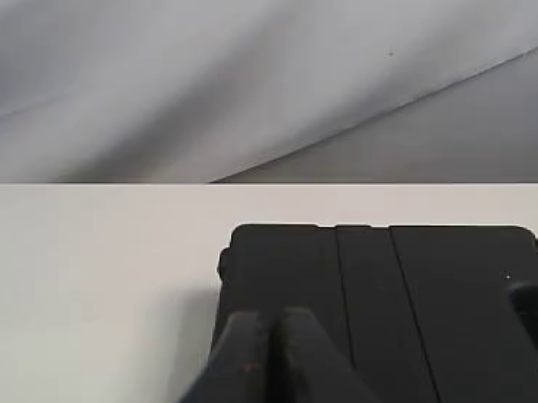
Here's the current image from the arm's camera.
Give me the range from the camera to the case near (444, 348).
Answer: 35.8 cm.
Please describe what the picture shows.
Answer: A black, case-like object with rounded corners and grooves across its top rests on a pale surface, with draped whitish-grey material behind it and a blurred dark shape in the foreground.
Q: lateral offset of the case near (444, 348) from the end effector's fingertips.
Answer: Right by 8.8 cm.
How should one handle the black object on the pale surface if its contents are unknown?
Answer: It should be kept level and lifted gently with a secure grip on its sides.
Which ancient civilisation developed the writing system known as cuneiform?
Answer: Cuneiform was developed by the Sumerians of Mesopotamia.
